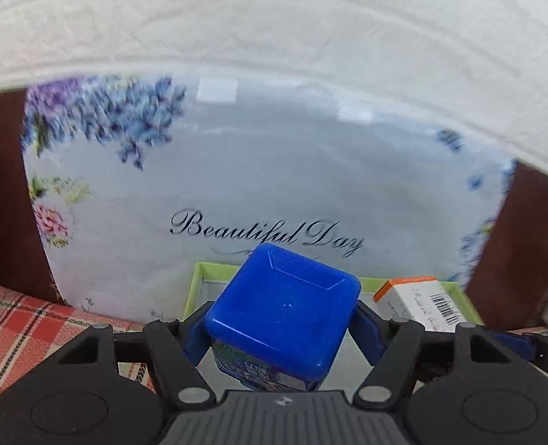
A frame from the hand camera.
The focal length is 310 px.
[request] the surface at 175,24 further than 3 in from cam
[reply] yes
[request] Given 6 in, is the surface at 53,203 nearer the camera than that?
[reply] no
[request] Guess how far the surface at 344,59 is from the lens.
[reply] 8.7 in.
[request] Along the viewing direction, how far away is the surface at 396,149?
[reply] Around 9.2 in.
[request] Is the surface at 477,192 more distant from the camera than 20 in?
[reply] no
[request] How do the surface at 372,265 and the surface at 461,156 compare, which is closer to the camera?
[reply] That's the surface at 461,156.
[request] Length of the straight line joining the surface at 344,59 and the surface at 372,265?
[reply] roughly 7.5 in
